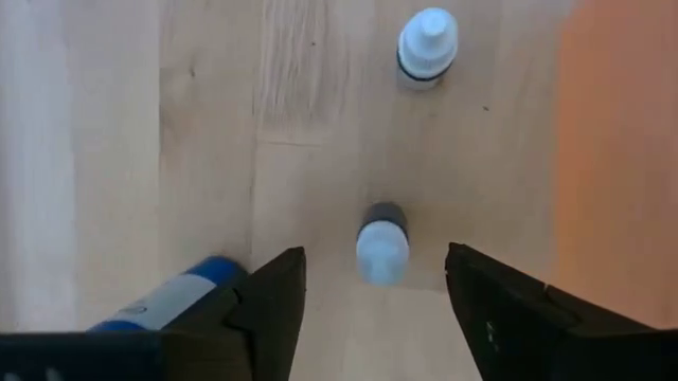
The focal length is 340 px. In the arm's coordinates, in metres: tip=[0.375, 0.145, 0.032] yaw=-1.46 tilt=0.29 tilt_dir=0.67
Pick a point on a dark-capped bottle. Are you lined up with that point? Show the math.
Dark-capped bottle: pixel (382, 243)
Spot straight below the gripper: (373, 253)
Offset right in the picture ~ 0.003 m
Offset up in the picture ~ 0.004 m
Picture right, in the arm's axes = (cos(yaw), sin(yaw)) = (cos(-1.46), sin(-1.46)) = (0.111, -0.994)
Picture up, in the arm's axes = (-sin(yaw), cos(yaw)) = (0.994, 0.111)
Move = offset right * picture right + offset up * picture up = 0.003 * (0.111, -0.994) + 0.004 * (0.994, 0.111) = (0.004, -0.003) m
Goal = tip + move = (0.375, 0.145) + (0.004, -0.003) = (0.379, 0.142) m
Distance to move = sqrt(0.004**2 + (-0.003)**2) = 0.005 m
Lined up (within 0.02 m)? 0.005 < 0.02, so yes
